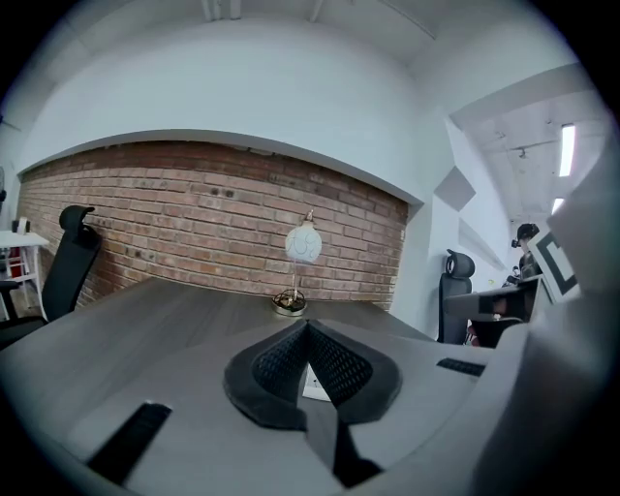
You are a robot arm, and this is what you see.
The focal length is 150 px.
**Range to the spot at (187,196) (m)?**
0.542

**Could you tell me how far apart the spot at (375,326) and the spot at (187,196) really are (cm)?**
99.7

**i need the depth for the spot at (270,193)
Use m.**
0.639

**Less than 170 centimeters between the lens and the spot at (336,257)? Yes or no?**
yes

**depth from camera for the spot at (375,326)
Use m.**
0.520

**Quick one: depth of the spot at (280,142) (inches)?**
20.0

